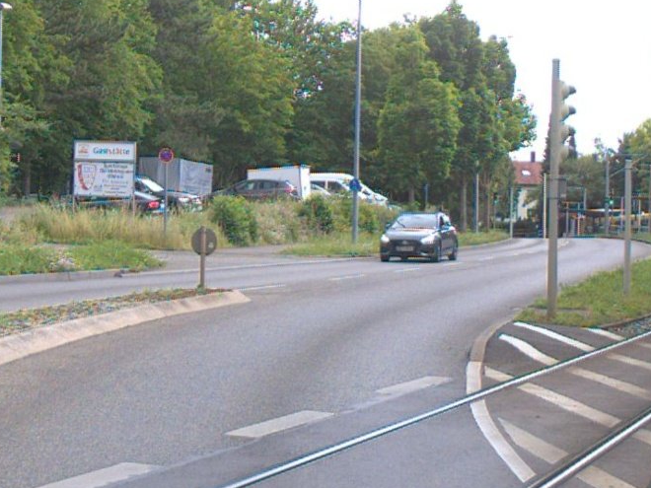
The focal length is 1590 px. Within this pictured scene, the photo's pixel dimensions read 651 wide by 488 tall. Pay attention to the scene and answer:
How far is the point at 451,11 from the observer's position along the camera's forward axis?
7742cm

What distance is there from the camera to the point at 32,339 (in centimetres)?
1540

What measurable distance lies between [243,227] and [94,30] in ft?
74.9

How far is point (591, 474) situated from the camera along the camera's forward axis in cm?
955

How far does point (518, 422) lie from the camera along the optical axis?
11823 millimetres

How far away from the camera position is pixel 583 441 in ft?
36.3

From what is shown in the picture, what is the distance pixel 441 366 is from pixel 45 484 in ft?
26.6

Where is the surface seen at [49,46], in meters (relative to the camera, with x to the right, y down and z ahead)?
(-12.14, -8.26, 69.32)

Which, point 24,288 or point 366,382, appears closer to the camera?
point 366,382

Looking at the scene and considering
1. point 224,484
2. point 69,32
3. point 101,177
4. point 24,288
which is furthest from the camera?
point 69,32

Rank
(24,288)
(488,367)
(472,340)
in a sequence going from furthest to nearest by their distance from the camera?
1. (24,288)
2. (472,340)
3. (488,367)

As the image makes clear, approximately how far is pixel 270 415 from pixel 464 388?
285 centimetres

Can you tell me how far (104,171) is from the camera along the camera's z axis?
166 ft

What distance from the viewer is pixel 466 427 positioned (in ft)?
37.7

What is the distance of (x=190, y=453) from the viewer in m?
9.77

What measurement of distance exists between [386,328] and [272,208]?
40.0 metres

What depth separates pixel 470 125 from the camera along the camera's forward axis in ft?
250

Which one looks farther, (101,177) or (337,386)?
(101,177)

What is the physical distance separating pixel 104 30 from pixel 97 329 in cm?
5773

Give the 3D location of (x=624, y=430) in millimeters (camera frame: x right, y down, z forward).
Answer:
(2134, 1269, 11624)

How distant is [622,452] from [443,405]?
242 cm

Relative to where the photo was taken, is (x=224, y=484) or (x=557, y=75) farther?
(x=557, y=75)

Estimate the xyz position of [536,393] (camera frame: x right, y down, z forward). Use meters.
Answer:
(1.78, 1.21, 13.69)
